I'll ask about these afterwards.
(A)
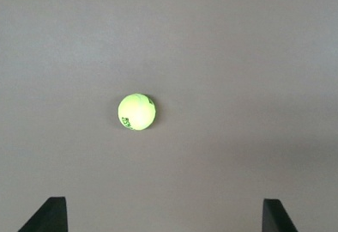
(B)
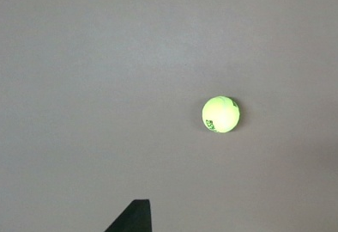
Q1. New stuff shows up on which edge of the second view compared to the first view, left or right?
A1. Left.

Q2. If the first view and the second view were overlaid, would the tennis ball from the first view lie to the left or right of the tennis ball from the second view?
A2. Left.

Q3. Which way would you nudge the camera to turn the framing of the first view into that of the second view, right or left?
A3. Left.

